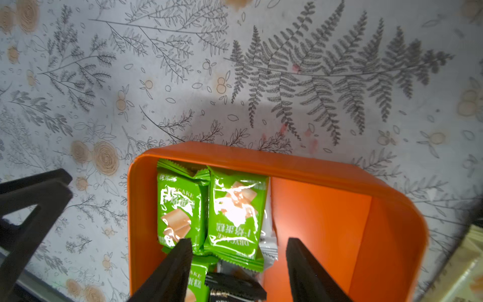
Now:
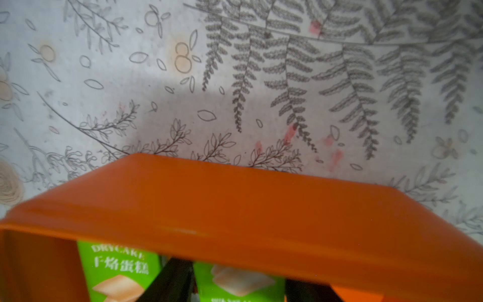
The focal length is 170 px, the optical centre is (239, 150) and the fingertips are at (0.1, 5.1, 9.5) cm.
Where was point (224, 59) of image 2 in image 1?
[244, 85]
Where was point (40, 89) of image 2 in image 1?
[141, 103]
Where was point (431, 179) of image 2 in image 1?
[380, 159]
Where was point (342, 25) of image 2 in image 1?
[311, 66]
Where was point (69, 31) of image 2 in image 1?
[162, 73]
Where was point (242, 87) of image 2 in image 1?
[254, 101]
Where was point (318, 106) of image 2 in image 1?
[300, 111]
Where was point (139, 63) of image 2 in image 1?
[197, 88]
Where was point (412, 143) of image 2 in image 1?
[363, 134]
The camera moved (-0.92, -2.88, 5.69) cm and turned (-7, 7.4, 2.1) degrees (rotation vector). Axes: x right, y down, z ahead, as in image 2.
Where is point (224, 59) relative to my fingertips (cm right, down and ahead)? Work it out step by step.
Match in image 1: (244, 85)
Lens distortion: small
Without the rotation = (244, 85) rotated by (7, -7.4, -2.1) degrees = (219, 60)
Disparity in x = 219 − 224 = -5 px, too small to triangulate
Depth ≈ 8.6 cm
Right of the camera ≈ -0.8 cm
Down from the camera ≈ -4.3 cm
Offset = (right, down, depth) − fingertips = (-0.8, -4.3, 8.6) − (0.1, 5.1, 9.5) = (-0.9, -9.4, -0.9) cm
Between the fingers? no
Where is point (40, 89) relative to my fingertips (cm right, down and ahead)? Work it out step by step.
Match in image 1: (141, 103)
Lens distortion: small
Without the rotation = (141, 103) rotated by (7, -7.4, -2.1) degrees = (101, 79)
Disparity in x = 101 − 40 = 61 px
Pixels from centre = 101 − 239 = -138 px
Depth = (focal length × move right − pixels from centre × move ahead) ÷ disparity = (170 × (-0.92) − (-138) × 5.69) ÷ 61 = (-156.4 − (-785.22)) ÷ 61 = 628.82 ÷ 61 = 10.3 cm
Right of the camera ≈ -12.1 cm
Down from the camera ≈ -3.5 cm
Offset = (right, down, depth) − fingertips = (-12.1, -3.5, 10.3) − (0.1, 5.1, 9.5) = (-12.2, -8.6, 0.8) cm
Between the fingers? no
